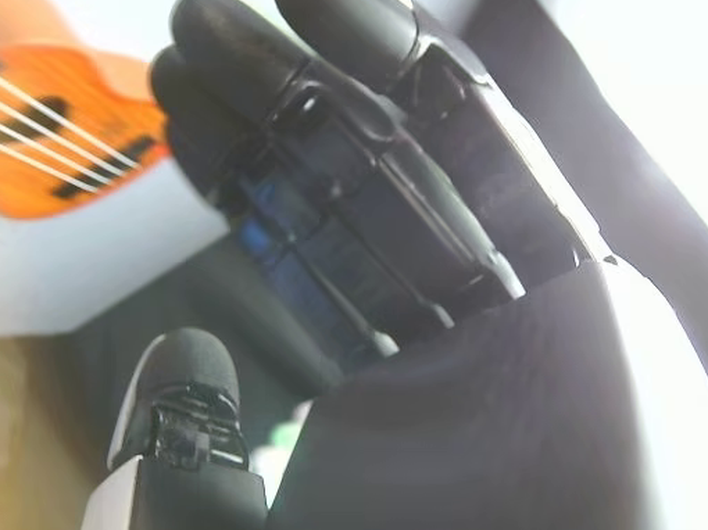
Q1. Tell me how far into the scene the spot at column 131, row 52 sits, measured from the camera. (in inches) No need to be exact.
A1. 10 inches

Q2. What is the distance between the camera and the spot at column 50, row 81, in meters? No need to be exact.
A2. 0.20 meters

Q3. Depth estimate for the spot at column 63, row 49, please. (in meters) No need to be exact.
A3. 0.19 meters

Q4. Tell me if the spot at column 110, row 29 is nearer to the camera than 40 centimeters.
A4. Yes

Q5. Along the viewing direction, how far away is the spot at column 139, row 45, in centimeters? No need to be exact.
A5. 26 centimeters

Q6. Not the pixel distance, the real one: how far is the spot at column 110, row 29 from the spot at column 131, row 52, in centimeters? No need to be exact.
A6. 2 centimeters

